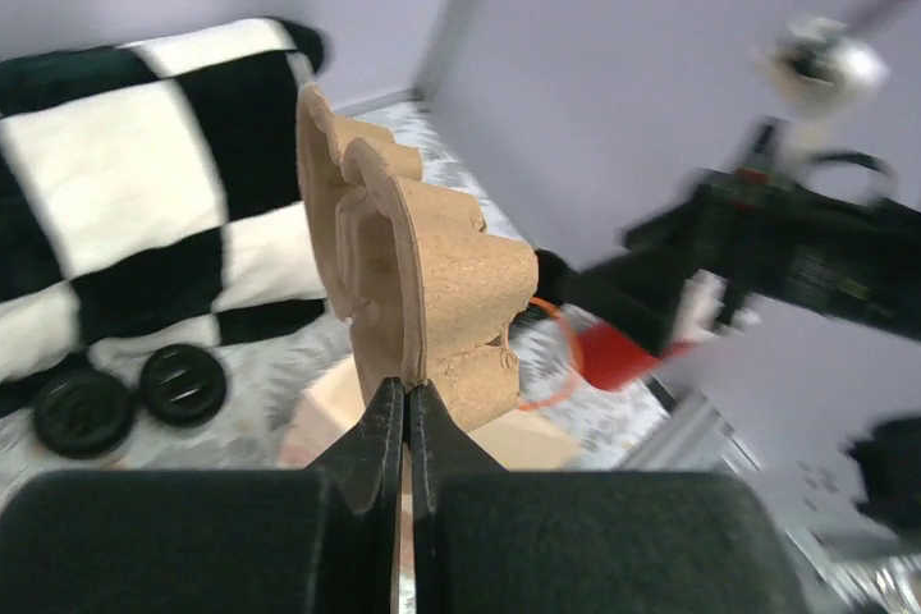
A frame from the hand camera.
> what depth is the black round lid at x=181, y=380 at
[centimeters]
About 54.3 centimeters.
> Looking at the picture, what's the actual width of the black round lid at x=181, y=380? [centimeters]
About 8.0 centimeters.
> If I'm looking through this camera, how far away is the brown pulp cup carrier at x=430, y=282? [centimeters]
About 13.5 centimeters.
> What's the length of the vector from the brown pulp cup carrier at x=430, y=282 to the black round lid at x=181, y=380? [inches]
About 18.8 inches.
